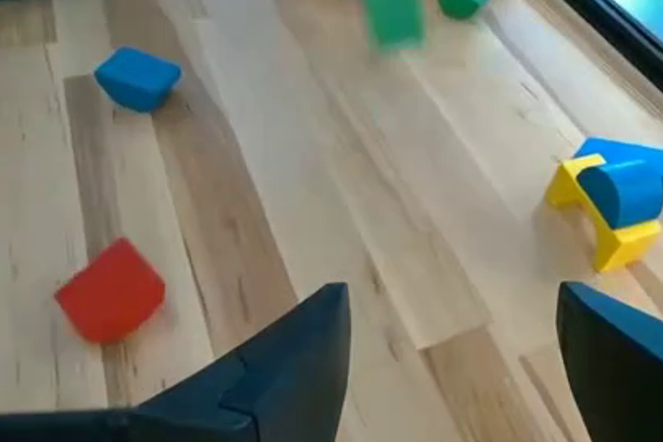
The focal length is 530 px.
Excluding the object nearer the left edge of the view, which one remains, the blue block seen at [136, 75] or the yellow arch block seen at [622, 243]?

the yellow arch block

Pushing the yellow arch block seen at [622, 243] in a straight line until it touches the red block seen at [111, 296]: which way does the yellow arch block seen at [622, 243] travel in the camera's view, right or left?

left

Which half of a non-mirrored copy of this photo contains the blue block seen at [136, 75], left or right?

left

